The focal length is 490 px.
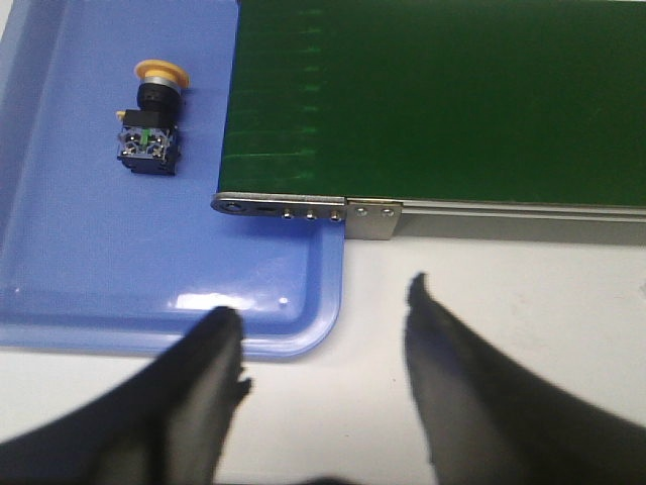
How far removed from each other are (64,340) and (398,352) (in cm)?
20.9

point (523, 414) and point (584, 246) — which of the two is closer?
point (523, 414)

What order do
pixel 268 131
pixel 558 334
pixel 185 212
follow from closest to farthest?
pixel 268 131, pixel 558 334, pixel 185 212

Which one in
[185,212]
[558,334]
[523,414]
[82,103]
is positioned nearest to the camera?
[523,414]

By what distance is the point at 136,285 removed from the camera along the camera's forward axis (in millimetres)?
339

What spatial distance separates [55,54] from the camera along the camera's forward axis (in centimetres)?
40.4

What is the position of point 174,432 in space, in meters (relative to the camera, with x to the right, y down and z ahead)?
(-0.024, 0.034, 0.080)

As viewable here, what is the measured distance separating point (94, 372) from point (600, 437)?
0.319 m

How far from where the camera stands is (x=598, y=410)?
0.238ft

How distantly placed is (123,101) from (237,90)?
127 millimetres

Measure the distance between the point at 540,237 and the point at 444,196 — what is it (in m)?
0.100

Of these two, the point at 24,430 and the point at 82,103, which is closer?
the point at 24,430

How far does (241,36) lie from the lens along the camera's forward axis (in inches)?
12.87

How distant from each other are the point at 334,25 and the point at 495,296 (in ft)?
0.690

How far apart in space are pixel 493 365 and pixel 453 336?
11mm

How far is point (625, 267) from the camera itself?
1.126ft

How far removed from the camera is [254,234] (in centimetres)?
35.0

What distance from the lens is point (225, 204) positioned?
293mm

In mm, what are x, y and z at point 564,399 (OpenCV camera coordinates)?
(36, 27, 75)

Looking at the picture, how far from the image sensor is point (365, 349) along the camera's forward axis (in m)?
0.324

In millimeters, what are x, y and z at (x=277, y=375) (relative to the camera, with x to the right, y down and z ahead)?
(-30, 100, 319)

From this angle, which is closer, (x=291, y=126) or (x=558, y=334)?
(x=291, y=126)

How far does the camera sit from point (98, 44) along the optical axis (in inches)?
16.01
